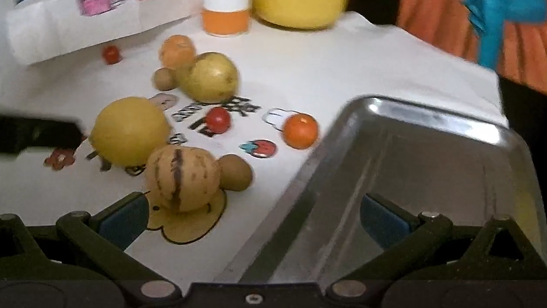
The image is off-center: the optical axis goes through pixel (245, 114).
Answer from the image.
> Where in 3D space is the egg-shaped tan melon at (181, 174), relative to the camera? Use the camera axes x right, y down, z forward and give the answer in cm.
(-4.4, 3.5, 19.3)
